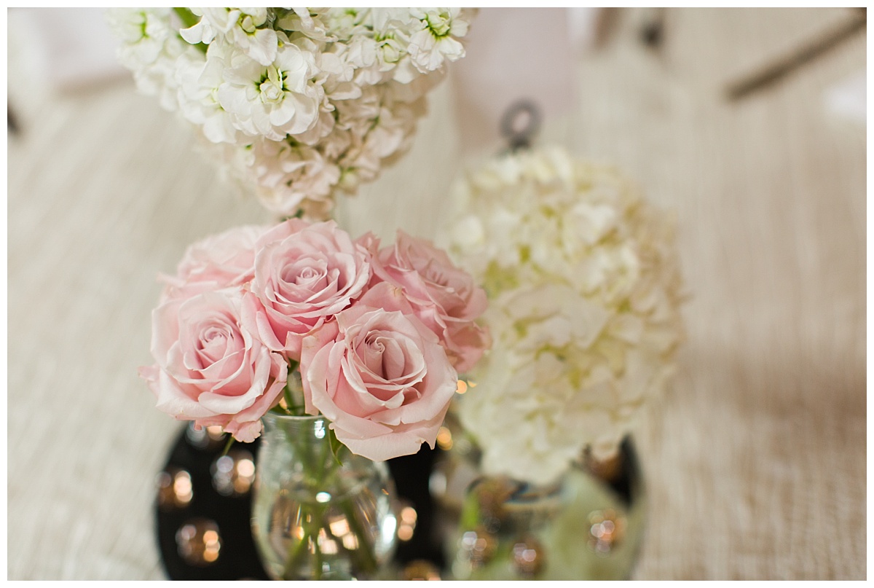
Could you check if the cluster of pink roses is closer to the camera than 89 centimetres? Answer: yep
What's the camera's distance to the spot at (x=586, y=320)? Roughly is fine. Write numbers in words. Answer: fifty centimetres
If I'm looking through this camera, how far away is the spot at (x=328, y=277)? Roughly is fine. Write numbers in words. Answer: forty-one centimetres
how far away is the spot at (x=326, y=368) from the camera in this shot
Roughly is fine. Write numbers in words. Answer: forty centimetres
camera to the spot at (x=307, y=475) distance pls
Roughly is fine. Write numbers in words. Answer: forty-nine centimetres
What is the true 3D distance from the spot at (x=328, y=277) to the cluster of pink roses near (x=318, y=331)? Roughly is fine. Write numbers in words. Answer: three centimetres
Next, the distance between the spot at (x=586, y=320) and the spot at (x=326, y=368). Roughly is fine. Write numbers in words. Answer: seventeen centimetres
